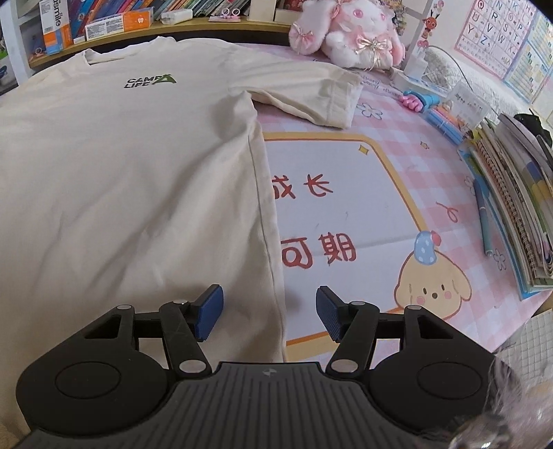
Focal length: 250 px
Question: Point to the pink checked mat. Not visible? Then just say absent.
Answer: (379, 145)

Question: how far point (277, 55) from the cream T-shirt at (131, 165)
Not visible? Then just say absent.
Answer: ~348 mm

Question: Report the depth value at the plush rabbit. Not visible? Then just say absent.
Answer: ~347 mm

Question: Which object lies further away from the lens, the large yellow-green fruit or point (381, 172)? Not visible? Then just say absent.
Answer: absent

